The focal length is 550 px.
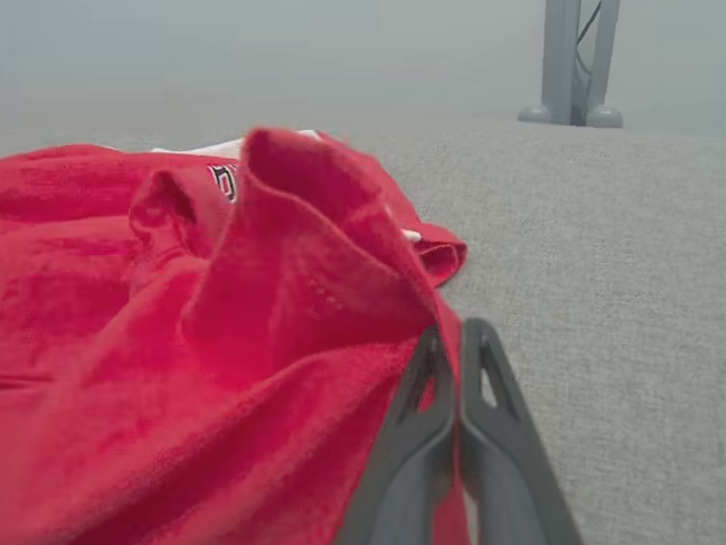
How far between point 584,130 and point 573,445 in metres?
0.24

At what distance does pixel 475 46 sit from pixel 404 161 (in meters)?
0.35

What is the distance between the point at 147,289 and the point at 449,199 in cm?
14.4

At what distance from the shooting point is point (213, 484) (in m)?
0.16

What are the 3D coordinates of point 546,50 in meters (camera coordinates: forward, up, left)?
(0.573, 0.238, -0.195)

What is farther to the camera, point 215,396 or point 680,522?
point 215,396

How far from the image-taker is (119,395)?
17.5 cm

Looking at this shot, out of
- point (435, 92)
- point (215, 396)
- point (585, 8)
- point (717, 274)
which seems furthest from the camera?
point (435, 92)

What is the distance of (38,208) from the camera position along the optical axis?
25.1 centimetres

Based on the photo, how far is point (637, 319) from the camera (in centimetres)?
19.4

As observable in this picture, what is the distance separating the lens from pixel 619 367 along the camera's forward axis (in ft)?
0.59

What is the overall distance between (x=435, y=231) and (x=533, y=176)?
3.31 inches

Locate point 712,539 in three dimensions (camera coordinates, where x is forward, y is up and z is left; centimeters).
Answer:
(13.3, -7.3, -9.4)

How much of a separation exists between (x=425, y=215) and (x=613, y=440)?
141 mm

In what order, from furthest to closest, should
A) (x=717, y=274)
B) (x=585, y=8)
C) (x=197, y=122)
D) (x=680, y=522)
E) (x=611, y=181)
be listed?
1. (x=585, y=8)
2. (x=197, y=122)
3. (x=611, y=181)
4. (x=717, y=274)
5. (x=680, y=522)

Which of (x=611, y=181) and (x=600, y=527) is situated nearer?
(x=600, y=527)

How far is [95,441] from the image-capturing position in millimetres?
166

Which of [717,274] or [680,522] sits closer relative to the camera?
[680,522]

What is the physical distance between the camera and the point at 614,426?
0.16 metres

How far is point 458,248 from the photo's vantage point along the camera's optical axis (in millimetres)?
228

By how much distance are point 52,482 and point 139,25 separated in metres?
0.69

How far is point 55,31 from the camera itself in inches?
30.04

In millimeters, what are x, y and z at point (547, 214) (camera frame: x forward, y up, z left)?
(254, 28, -88)
